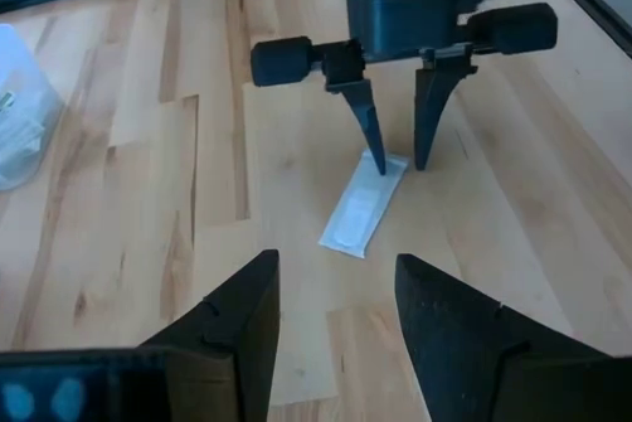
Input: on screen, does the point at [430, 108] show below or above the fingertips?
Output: In the picture, the point at [430, 108] is above the fingertips.
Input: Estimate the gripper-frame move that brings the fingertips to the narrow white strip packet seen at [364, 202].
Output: It's 3.2 centimeters to the right, 4.6 centimeters down and 17.6 centimeters forward.
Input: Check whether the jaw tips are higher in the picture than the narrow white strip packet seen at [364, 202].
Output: No.
